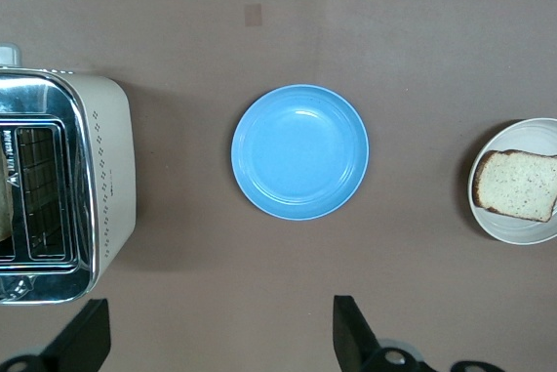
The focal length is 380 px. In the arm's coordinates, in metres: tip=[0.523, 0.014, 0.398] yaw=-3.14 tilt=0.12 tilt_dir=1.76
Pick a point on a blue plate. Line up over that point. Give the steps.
Blue plate: pixel (299, 144)
Where the gripper would land: (234, 150)
Offset right in the picture ~ 0.096 m
Offset up in the picture ~ 0.004 m
Picture right, in the arm's axes = (cos(yaw), sin(yaw)) = (cos(-3.14), sin(-3.14)) = (-1.000, -0.002)
Picture up, in the arm's axes = (-sin(yaw), cos(yaw)) = (0.002, -1.000)
Move = offset right * picture right + offset up * picture up = 0.096 * (-1.000, -0.002) + 0.004 * (0.002, -1.000) = (-0.096, -0.004) m
Target = tip + move = (0.523, 0.014) + (-0.096, -0.004) = (0.427, 0.010) m
Distance to move = sqrt((-0.096)**2 + (-0.004)**2) = 0.096 m
Lined up to begin with (within 0.02 m)? 0.096 >= 0.02, so no
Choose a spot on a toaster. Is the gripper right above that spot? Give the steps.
Toaster: pixel (61, 126)
Where the gripper would land: (234, 150)
Offset right in the picture ~ -0.166 m
Offset up in the picture ~ 0.055 m
Picture right, in the arm's axes = (cos(yaw), sin(yaw)) = (cos(-3.14), sin(-3.14)) = (-1.000, -0.002)
Picture up, in the arm's axes = (-sin(yaw), cos(yaw)) = (0.002, -1.000)
Move = offset right * picture right + offset up * picture up = -0.166 * (-1.000, -0.002) + 0.055 * (0.002, -1.000) = (0.166, -0.055) m
Target = tip + move = (0.523, 0.014) + (0.166, -0.055) = (0.689, -0.041) m
Distance to move = sqrt(0.166**2 + (-0.055)**2) = 0.175 m
Lined up (within 0.02 m)? 0.175 >= 0.02, so no
